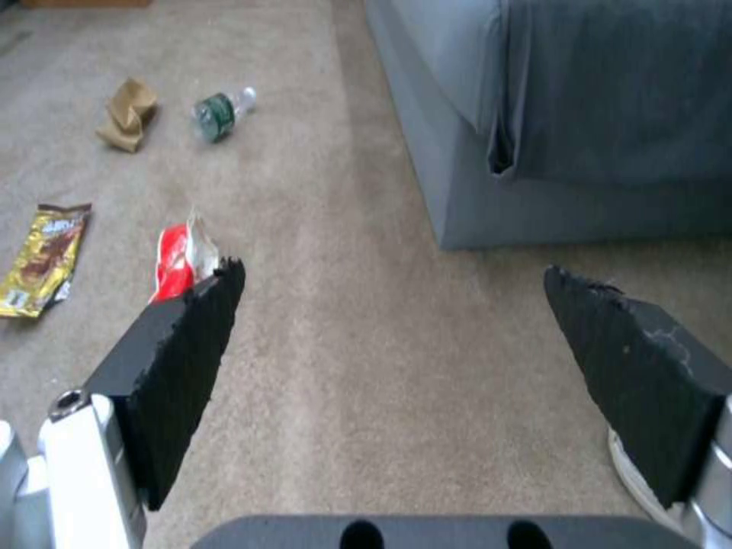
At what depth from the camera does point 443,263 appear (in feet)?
1.917

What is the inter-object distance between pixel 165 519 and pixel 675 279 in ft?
2.352

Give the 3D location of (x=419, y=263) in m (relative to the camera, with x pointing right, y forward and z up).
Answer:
(0.082, 0.584, 0.017)

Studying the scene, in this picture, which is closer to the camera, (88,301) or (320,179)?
(88,301)

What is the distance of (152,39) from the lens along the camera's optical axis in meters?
1.177

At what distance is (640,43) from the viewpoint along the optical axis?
38.8 centimetres

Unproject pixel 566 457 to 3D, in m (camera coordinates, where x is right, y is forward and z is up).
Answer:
(0.218, 0.405, -0.146)

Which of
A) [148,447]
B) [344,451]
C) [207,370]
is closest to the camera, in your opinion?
[148,447]

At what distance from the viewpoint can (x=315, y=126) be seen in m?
0.847

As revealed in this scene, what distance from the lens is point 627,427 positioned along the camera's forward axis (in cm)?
9.0

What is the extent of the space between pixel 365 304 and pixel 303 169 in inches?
12.08

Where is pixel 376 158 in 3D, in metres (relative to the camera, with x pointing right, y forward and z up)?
(0.019, 0.769, 0.185)

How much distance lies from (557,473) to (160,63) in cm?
120.6

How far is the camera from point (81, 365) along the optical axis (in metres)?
0.466

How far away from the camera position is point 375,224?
2.101 ft

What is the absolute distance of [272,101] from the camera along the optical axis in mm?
918

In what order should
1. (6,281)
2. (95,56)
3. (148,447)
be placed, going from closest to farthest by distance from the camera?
(148,447) → (6,281) → (95,56)

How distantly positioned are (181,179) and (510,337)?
0.623m

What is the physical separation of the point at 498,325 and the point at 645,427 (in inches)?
17.42

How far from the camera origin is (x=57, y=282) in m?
0.538

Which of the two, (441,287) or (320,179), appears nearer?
(441,287)

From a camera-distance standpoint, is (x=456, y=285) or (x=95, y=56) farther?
(x=95, y=56)
